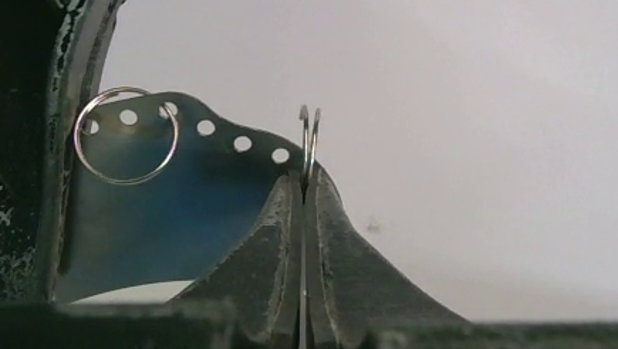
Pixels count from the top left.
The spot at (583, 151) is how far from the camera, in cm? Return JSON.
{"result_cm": 73.8}
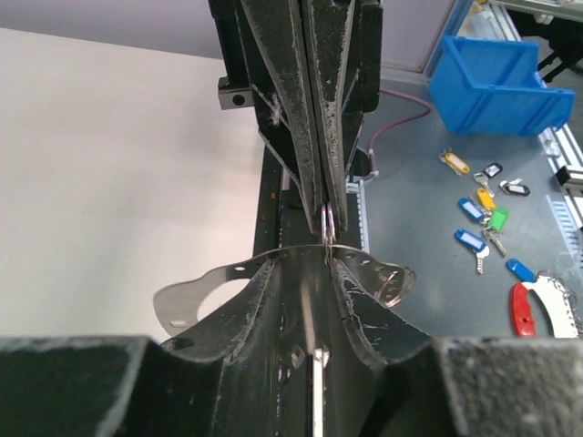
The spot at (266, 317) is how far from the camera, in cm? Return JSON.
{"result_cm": 9.3}
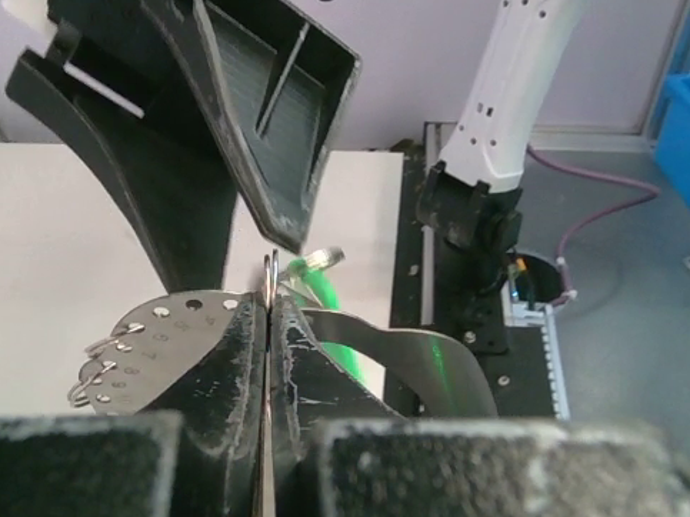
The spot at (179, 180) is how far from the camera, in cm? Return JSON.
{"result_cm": 22.7}
